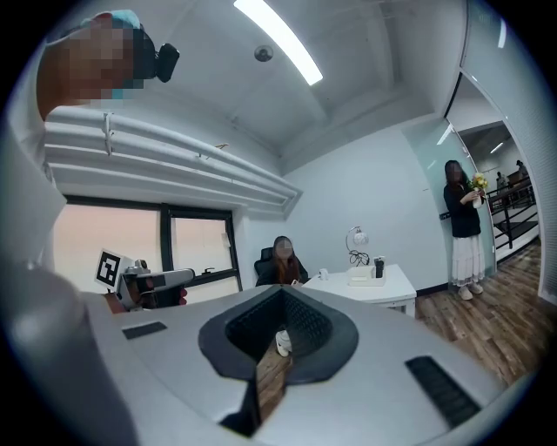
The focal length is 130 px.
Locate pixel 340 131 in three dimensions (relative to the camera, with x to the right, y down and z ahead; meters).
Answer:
(1.076, -1.652, 2.024)

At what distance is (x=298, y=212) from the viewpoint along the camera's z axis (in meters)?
2.373

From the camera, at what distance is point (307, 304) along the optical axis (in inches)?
3.01

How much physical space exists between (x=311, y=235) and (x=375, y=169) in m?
1.440

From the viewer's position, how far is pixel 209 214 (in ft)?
5.329

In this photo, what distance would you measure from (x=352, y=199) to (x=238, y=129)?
2225 millimetres

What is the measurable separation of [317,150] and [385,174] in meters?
1.316

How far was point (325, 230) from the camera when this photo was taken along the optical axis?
80.39 inches

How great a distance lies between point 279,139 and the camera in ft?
8.473

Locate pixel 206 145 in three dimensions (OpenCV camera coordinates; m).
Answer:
(-0.656, -0.662, 0.961)

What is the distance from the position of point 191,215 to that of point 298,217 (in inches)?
66.22

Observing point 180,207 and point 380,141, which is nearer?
point 180,207

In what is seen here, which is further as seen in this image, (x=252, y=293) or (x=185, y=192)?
(x=185, y=192)

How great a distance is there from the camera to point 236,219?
1.820 m

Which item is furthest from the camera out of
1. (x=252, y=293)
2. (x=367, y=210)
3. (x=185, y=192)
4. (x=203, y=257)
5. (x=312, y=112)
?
(x=312, y=112)

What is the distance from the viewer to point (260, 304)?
0.079 meters

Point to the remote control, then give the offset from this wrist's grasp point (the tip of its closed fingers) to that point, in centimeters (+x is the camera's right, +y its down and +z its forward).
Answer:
(380,266), offset (64.3, 23.2, 60.3)

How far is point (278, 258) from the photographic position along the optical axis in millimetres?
1298
